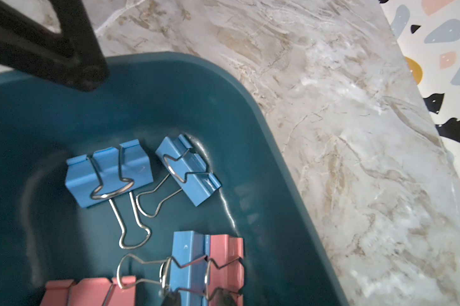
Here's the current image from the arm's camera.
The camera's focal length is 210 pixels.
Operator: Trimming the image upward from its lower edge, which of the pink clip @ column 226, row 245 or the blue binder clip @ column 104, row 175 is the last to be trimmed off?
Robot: the blue binder clip
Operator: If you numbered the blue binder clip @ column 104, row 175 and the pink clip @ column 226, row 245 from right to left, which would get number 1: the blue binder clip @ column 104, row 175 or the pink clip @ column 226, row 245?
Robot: the pink clip
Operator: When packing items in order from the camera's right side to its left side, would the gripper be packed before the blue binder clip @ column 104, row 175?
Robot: yes
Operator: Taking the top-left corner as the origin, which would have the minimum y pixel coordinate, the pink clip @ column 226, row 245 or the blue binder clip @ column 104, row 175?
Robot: the blue binder clip
